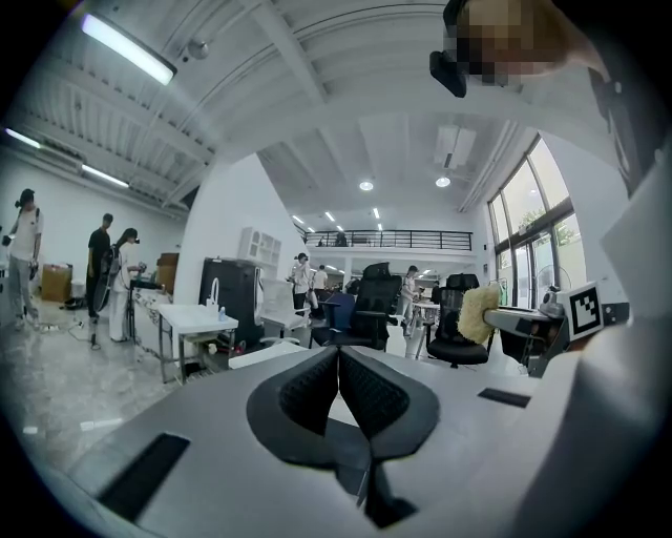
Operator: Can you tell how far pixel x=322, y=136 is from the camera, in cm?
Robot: 459.8 cm.
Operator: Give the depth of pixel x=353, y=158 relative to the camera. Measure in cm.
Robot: 549.3 cm.
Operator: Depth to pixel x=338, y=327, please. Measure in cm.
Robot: 158.1 cm.
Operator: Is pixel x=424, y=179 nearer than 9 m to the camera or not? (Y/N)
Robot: Y.
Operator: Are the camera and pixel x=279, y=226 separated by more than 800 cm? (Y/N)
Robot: N.
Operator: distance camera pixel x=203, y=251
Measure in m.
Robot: 1.599 m.
